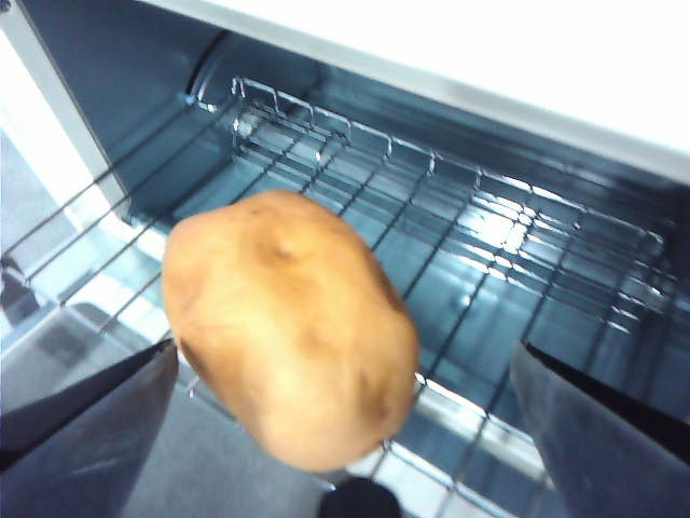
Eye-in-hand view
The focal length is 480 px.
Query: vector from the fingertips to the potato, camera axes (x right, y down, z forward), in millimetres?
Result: (-15, -12, -22)
